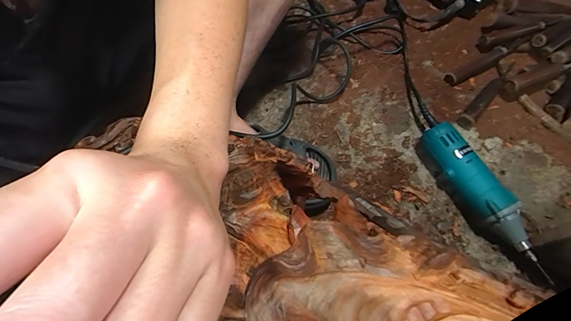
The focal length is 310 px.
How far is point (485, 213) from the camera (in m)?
0.405
